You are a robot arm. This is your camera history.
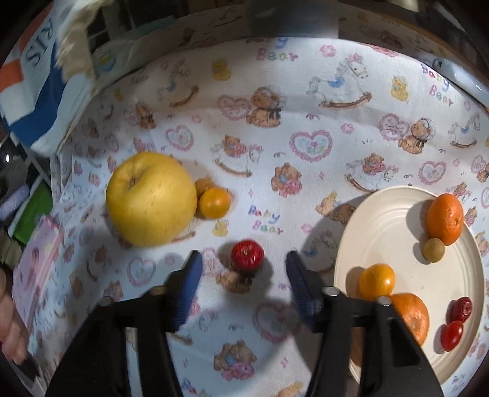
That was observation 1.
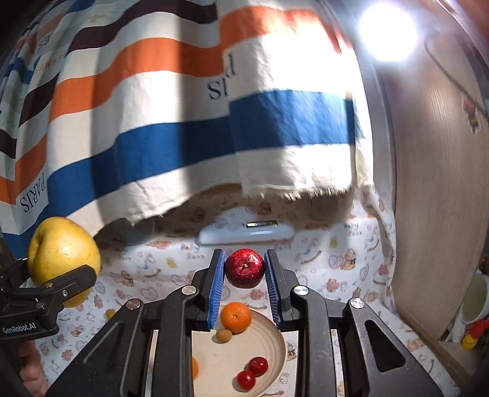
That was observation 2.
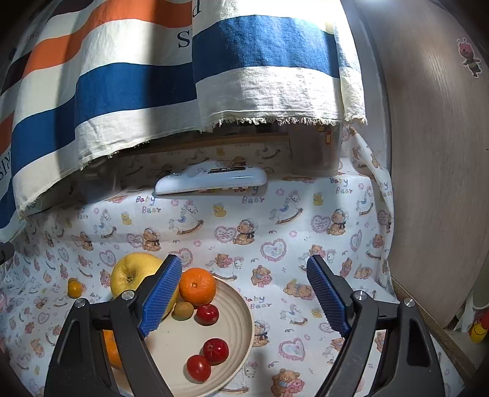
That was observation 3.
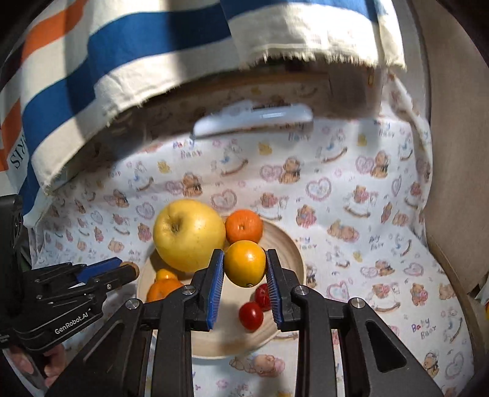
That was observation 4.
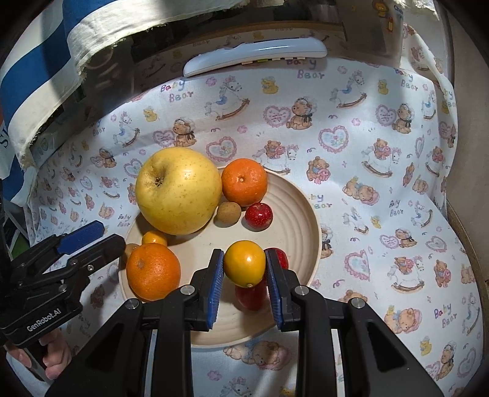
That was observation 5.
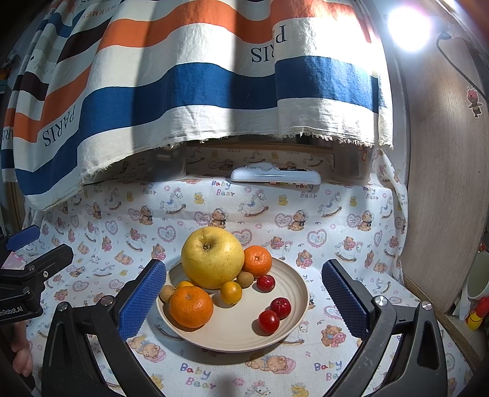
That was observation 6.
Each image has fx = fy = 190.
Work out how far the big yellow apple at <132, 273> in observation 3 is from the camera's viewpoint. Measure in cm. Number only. 17.2
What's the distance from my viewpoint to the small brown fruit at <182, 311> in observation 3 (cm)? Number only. 18.7
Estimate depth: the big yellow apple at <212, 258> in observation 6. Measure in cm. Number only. 21.6
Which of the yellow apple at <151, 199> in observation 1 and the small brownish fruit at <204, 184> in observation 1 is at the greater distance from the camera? small brownish fruit
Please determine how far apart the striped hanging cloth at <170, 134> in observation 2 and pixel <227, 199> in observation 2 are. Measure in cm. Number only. 19.7
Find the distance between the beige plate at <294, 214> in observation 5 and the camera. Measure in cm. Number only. 17.8
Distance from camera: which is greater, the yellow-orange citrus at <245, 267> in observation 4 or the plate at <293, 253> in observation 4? plate
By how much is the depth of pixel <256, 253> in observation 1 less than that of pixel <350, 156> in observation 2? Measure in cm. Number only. 6.2
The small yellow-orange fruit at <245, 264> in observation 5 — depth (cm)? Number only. 10.5
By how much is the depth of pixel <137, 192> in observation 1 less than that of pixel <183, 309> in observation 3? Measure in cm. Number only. 6.8
